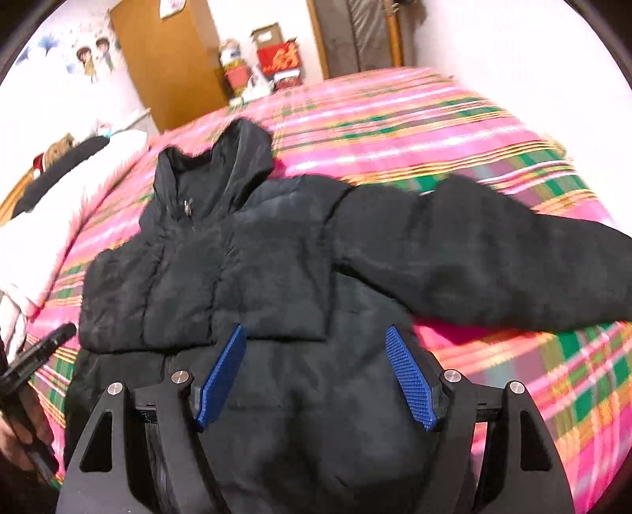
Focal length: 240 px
Is the point at 338,76 nearer to the point the photo was taken from than the point at 252,348?
Answer: No.
What is the depth value of the point at 235,95? Use mm. Digits only.
Answer: 1824
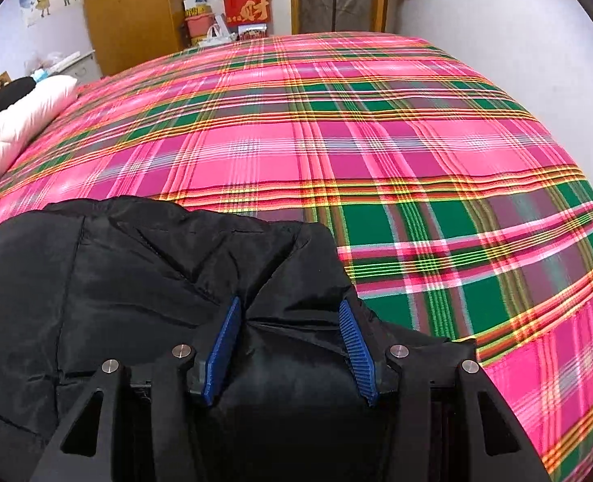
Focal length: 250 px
Is the point at 84,169 nearer to the point the photo was taken from than the point at 389,187?
Answer: No.
What is the depth value of the point at 218,73? Use mm. Digits only.
Answer: 417
